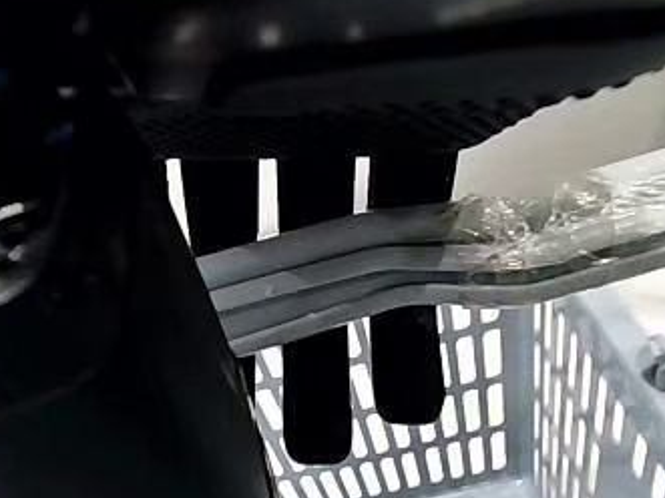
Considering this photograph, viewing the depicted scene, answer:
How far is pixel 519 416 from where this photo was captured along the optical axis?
15.64 inches

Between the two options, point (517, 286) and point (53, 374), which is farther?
point (517, 286)

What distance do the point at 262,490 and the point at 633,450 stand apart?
0.23 metres

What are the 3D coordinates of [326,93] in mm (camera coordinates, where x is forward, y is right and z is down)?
(64, -1, -15)

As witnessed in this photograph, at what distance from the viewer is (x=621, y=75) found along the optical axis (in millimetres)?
70

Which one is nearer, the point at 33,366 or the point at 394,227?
the point at 33,366

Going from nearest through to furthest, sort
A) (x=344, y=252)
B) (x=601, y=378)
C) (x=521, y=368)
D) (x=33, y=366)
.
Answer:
(x=33, y=366), (x=344, y=252), (x=601, y=378), (x=521, y=368)

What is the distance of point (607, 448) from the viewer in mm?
277

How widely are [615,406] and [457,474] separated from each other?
0.19 meters

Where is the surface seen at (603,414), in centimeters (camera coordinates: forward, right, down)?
(27.6, 11.9, 7.4)

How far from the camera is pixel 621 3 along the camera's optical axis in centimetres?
5.9

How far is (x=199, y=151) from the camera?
7.8 centimetres

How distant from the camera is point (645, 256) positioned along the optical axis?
10.9 centimetres

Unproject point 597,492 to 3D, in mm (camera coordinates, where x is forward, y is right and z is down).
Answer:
(298, 129, 119)

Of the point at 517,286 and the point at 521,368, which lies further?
the point at 521,368

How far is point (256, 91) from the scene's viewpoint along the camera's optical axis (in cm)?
6.1

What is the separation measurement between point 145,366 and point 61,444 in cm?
1.1

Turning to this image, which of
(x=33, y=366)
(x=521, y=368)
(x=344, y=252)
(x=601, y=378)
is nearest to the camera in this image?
(x=33, y=366)

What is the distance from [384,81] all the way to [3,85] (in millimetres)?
35

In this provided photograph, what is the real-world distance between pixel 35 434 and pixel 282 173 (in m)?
0.07

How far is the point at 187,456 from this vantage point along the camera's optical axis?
58mm

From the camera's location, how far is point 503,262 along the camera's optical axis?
105 millimetres
